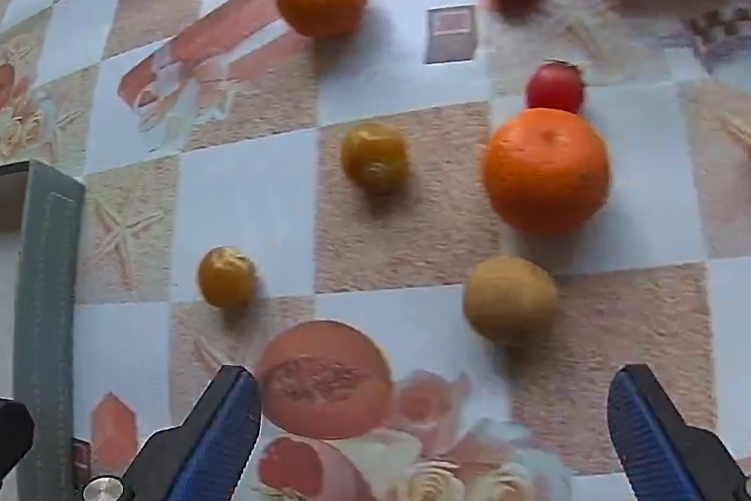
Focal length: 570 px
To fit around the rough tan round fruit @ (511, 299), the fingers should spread 27 millimetres.
